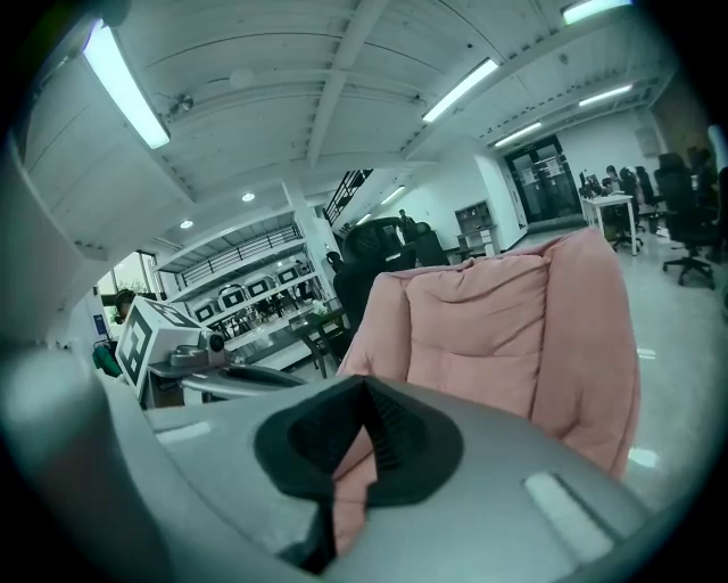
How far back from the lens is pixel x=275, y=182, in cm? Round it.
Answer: 232 cm.
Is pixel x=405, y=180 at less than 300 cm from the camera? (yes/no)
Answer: No.
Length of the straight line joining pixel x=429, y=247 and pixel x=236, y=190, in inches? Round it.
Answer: 115 in.
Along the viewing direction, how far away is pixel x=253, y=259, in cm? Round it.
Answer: 185 cm.
